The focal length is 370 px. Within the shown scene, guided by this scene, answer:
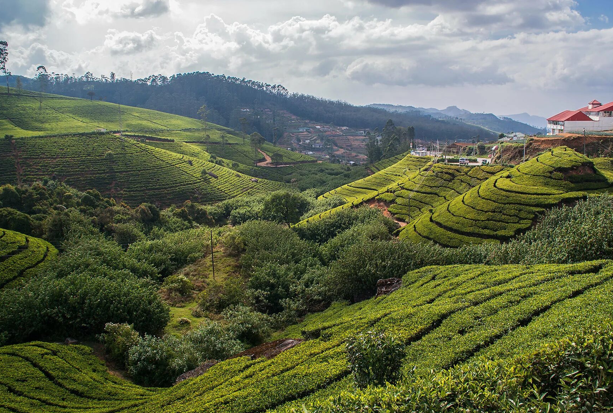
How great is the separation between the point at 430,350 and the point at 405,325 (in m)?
2.14

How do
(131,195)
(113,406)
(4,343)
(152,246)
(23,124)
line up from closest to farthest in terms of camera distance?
1. (113,406)
2. (4,343)
3. (152,246)
4. (131,195)
5. (23,124)

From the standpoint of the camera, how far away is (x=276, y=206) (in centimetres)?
4484

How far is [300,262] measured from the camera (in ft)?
96.3

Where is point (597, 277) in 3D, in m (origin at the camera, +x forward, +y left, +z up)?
(14.52, -11.58, -2.84)

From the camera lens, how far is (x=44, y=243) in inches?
1109

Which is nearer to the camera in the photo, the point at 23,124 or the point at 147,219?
the point at 147,219

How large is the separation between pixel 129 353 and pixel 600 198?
29.1 metres

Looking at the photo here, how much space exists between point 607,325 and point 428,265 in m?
15.9

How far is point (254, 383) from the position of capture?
39.1ft

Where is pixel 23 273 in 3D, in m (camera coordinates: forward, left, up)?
(23.12, 17.71, -4.18)

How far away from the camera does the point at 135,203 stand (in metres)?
55.2

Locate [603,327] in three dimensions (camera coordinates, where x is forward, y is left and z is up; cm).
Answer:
(775, -633, -258)

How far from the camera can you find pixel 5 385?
479 inches

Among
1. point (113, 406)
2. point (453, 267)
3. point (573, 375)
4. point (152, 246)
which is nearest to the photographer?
point (573, 375)

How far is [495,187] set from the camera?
32.9 m

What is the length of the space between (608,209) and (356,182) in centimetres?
4775

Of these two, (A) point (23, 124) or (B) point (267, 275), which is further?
(A) point (23, 124)

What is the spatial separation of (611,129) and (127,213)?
196 feet

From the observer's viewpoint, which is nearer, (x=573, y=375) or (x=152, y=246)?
(x=573, y=375)

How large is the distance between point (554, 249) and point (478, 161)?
122ft

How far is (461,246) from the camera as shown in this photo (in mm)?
27693

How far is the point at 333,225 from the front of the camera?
37.4 m
